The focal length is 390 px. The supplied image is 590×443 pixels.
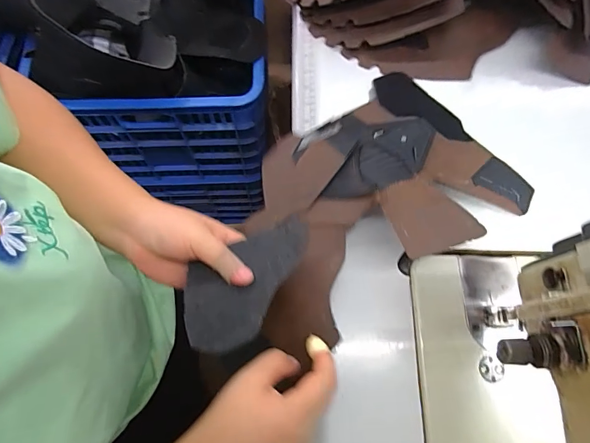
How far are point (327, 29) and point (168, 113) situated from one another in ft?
0.998

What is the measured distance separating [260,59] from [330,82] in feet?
0.758

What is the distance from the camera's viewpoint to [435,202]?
373 mm

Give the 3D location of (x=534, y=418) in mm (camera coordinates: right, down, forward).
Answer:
(231, 189, 375)

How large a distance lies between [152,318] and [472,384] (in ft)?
1.157

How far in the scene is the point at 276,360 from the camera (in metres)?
0.323

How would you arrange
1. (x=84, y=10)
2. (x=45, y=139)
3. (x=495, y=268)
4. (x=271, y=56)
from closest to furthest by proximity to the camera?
(x=45, y=139) → (x=495, y=268) → (x=84, y=10) → (x=271, y=56)

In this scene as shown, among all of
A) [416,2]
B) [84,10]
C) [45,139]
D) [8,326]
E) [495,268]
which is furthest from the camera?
[84,10]

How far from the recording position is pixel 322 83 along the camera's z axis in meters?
0.494

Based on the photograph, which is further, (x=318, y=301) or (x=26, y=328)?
(x=318, y=301)

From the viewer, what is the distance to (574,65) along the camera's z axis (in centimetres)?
50.2

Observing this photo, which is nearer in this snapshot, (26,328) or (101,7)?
(26,328)

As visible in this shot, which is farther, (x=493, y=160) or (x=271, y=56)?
(x=271, y=56)

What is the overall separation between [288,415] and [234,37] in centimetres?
59.0

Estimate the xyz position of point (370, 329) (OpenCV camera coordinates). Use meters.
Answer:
(0.076, 0.109, 0.391)

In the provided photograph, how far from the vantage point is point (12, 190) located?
0.258m

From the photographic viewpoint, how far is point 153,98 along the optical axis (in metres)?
0.632

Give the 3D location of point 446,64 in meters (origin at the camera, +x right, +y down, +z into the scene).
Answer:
(0.191, -0.199, 0.493)

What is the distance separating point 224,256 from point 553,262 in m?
0.249

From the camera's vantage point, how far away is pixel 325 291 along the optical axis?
361mm

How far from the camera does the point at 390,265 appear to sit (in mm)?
413

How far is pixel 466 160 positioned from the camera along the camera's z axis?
43.9 cm

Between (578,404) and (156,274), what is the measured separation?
333 millimetres
